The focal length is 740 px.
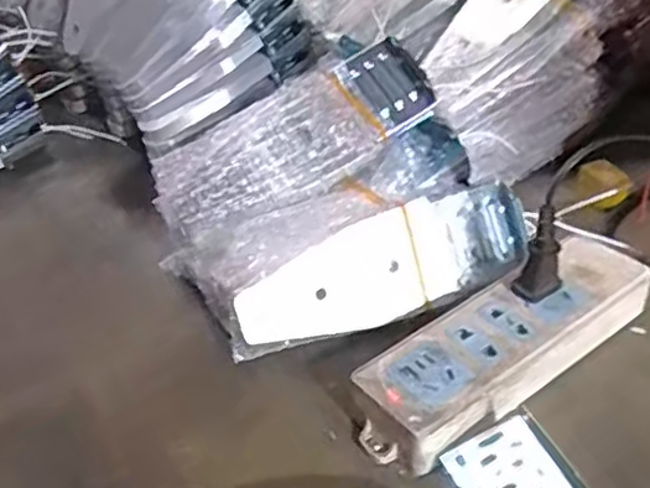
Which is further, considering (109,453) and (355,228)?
(355,228)

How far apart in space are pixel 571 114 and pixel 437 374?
0.920 feet

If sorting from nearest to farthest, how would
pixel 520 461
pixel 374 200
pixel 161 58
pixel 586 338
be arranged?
pixel 520 461, pixel 586 338, pixel 374 200, pixel 161 58

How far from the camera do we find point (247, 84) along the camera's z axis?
1.998 feet

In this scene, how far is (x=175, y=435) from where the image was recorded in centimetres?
38.3

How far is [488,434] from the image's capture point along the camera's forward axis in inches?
14.13

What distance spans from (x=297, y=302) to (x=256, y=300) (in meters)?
0.025

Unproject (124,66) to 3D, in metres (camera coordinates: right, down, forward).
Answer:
(-0.153, -0.136, 0.553)

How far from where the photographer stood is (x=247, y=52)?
0.597 meters

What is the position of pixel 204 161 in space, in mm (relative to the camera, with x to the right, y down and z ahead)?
(-76, -52, 464)

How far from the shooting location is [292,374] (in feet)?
1.372

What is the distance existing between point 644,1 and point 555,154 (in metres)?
0.148

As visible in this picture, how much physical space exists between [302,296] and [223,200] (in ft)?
0.279

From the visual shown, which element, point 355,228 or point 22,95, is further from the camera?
point 22,95

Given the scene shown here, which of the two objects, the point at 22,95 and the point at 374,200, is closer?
the point at 374,200

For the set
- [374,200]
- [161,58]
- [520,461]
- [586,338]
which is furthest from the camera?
[161,58]

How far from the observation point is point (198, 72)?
1.908 ft

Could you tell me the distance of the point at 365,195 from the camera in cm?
46.5

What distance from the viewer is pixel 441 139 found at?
19.33 inches

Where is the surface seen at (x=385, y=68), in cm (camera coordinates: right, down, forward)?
(3.9, -11.3, 48.1)

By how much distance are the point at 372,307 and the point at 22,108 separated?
13.49 inches

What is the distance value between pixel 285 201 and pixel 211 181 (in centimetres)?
5.0

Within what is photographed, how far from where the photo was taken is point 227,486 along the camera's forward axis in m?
0.364
